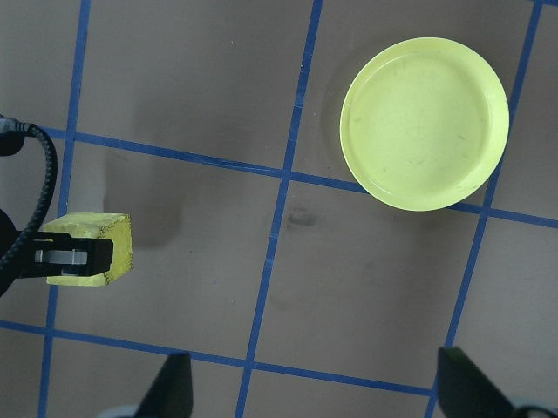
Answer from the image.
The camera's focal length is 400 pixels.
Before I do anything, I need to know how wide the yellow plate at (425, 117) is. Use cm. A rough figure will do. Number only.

18

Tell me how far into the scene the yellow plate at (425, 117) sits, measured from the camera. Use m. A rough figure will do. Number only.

0.45

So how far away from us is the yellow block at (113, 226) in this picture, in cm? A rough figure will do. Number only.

39

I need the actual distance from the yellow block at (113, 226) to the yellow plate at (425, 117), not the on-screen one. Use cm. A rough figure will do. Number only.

35

